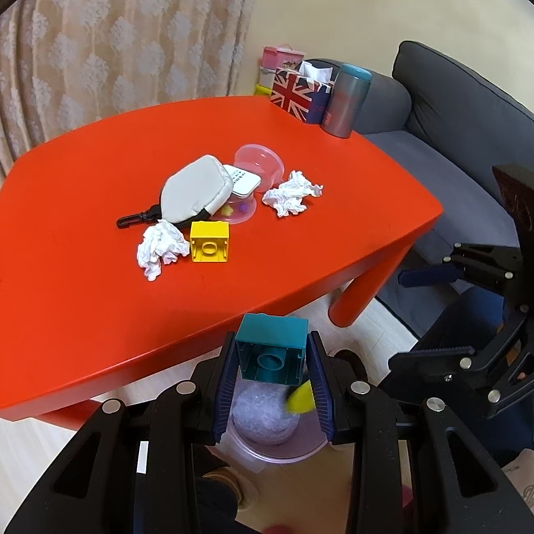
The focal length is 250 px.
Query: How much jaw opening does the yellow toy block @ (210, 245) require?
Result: 3.2 cm.
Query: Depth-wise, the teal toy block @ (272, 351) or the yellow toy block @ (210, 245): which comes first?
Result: The teal toy block.
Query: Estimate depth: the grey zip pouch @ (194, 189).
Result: 21.9 cm.
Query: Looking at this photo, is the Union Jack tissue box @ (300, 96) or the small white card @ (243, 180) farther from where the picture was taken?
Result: The Union Jack tissue box.
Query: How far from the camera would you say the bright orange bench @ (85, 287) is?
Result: 17.9 cm.
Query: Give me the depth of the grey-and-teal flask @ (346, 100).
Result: 38.4 cm.
